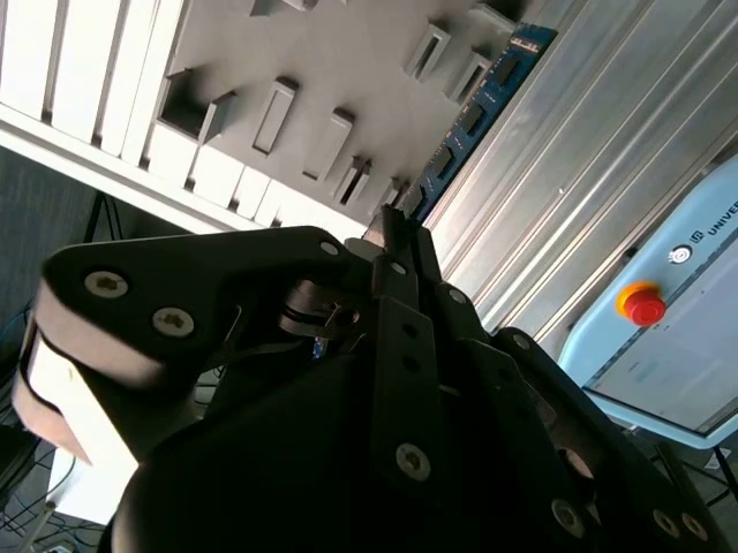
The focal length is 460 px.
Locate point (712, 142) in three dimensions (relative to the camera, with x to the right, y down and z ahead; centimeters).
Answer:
(26.8, -10.2, 35.1)

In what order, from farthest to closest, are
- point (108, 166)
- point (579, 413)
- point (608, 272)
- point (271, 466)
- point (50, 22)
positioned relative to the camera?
point (608, 272), point (108, 166), point (50, 22), point (579, 413), point (271, 466)

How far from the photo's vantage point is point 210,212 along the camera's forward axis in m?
0.400

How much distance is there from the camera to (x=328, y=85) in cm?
33.5

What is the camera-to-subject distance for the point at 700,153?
1.167ft

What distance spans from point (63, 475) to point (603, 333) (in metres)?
2.076

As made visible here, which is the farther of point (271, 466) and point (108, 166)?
point (108, 166)

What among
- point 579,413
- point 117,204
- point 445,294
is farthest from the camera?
point 117,204

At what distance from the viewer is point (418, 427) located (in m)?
0.074

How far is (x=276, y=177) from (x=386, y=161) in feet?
0.299

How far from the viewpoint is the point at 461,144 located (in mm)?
159

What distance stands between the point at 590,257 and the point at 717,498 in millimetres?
1944

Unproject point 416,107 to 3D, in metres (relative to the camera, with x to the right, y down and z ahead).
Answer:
(0.037, -0.124, 0.342)

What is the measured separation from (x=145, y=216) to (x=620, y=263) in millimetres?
1251

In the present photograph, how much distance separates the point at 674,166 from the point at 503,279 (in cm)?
16.2

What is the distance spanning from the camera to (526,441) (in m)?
0.081

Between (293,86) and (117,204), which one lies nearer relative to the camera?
(293,86)

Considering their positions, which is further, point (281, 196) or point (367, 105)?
point (281, 196)

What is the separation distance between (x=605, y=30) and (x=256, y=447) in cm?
36.4

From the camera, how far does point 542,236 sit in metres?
0.398

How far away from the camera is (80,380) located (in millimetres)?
72

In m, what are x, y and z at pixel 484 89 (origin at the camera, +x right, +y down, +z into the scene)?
(0.040, -0.063, 0.155)

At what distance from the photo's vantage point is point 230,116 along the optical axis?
349 mm
